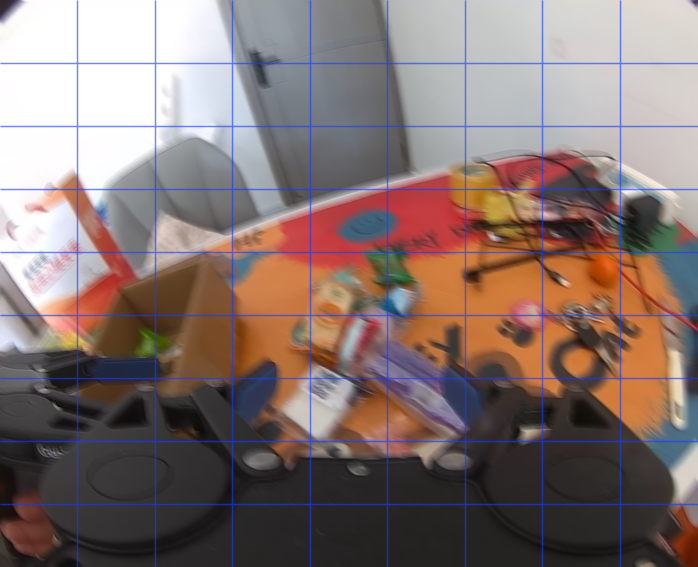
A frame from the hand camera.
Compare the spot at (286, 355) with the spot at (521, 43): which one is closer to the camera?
The spot at (286, 355).
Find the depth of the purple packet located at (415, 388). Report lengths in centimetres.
26.3 centimeters.
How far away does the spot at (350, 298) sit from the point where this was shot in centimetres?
34.7 centimeters.
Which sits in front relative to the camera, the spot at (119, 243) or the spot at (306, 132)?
The spot at (119, 243).
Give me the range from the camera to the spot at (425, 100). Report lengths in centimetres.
145.0 centimeters.
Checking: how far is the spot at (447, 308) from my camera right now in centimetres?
36.0 centimeters.
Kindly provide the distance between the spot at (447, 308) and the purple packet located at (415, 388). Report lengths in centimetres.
12.7 centimeters.
